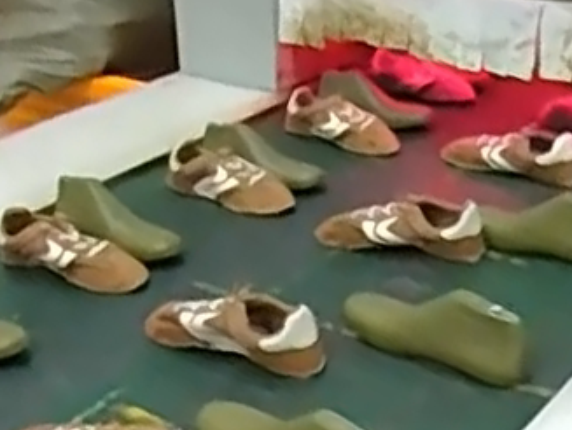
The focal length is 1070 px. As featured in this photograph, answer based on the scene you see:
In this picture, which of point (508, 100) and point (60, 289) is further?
point (508, 100)

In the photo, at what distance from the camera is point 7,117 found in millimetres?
2127

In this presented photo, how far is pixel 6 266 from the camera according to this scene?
1.44m

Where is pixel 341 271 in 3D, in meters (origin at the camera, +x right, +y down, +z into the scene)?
(0.077, 0.078, 1.455)

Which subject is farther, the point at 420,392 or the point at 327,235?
the point at 327,235

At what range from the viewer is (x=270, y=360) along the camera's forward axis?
1174 millimetres

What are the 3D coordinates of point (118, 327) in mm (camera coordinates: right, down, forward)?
(-204, 138, 1306)

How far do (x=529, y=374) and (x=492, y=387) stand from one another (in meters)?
0.05

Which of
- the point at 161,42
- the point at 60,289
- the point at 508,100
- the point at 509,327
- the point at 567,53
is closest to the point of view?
the point at 509,327

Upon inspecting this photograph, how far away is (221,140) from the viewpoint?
168.0 cm

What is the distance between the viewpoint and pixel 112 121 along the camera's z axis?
6.173ft

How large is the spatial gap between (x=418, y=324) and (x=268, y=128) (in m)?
0.82

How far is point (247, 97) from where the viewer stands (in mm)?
1947

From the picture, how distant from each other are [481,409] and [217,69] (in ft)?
3.44

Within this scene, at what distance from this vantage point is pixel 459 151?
1.70 m

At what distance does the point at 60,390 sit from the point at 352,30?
0.89 m

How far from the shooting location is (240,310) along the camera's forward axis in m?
1.18

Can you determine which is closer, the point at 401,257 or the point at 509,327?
the point at 509,327

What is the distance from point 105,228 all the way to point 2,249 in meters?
0.14

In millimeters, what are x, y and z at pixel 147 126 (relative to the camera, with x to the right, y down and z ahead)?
(-240, -153, 1883)

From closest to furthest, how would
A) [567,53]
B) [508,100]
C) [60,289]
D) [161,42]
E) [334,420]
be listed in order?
[334,420] < [60,289] < [567,53] < [508,100] < [161,42]

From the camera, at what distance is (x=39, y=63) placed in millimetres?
2102

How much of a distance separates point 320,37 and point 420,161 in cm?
29.6
